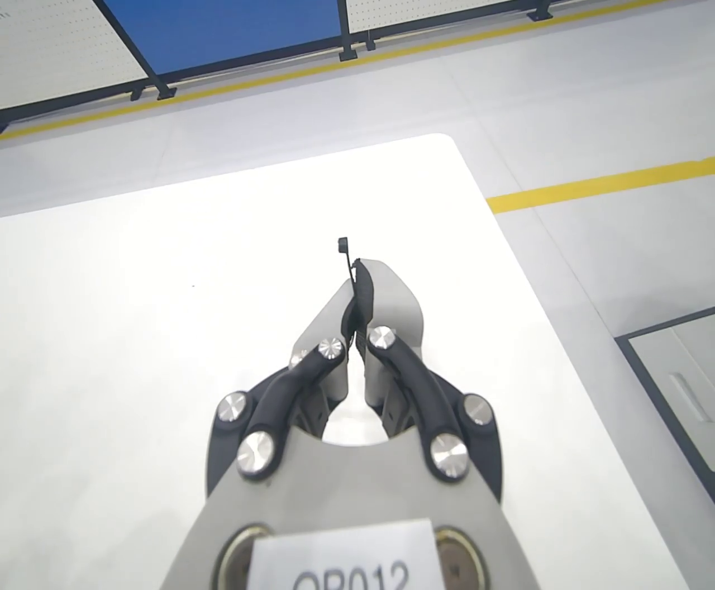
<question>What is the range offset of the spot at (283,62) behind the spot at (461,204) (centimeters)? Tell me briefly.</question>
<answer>by 121.3cm</answer>
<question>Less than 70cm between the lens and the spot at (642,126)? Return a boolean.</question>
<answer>false</answer>
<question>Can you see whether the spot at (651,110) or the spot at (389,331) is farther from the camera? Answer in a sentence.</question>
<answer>That's the spot at (651,110).</answer>
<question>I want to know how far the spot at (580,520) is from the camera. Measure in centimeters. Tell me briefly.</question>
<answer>Somewhere near 20.1cm.</answer>
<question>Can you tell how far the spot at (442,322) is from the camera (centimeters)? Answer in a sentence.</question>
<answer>The depth is 28.8cm.</answer>
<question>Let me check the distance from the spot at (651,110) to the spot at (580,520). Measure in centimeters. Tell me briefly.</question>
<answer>Somewhere around 189.2cm.</answer>
